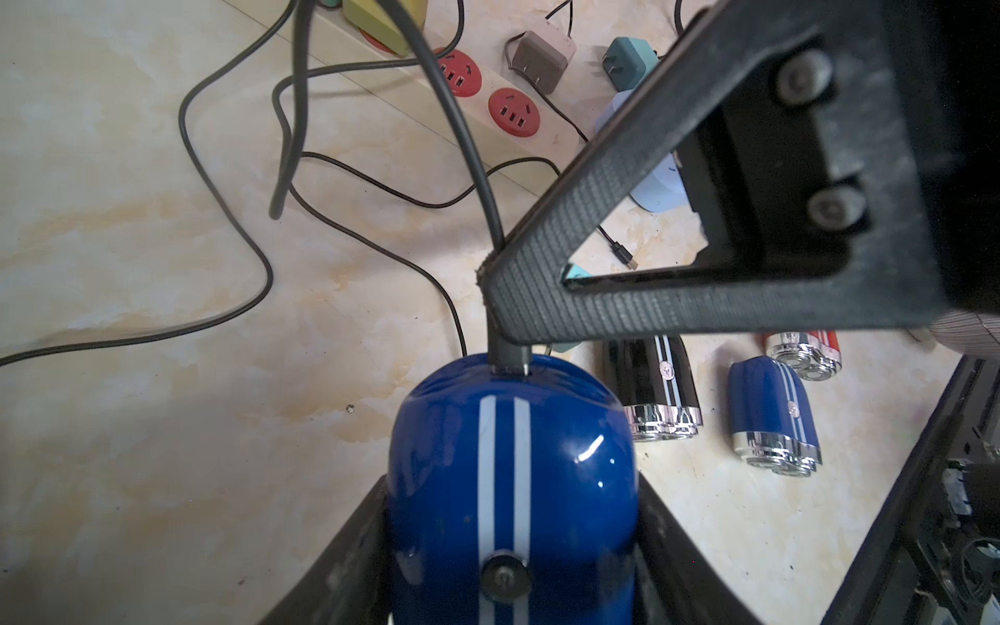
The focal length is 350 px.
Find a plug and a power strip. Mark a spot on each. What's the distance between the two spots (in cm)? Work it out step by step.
Plug: at (630, 59), depth ≈ 32.8 cm
Power strip: at (338, 37), depth ≈ 20.3 cm
Gap across the image ≈ 22.7 cm
Depth gap = 32.8 − 20.3 = 12.5 cm
Distance = √(gap across the image² + depth gap²) = √(22.7² + 12.5²) = 25.9 cm
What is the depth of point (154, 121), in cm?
17.5
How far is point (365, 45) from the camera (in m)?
0.203
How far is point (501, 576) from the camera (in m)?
0.065
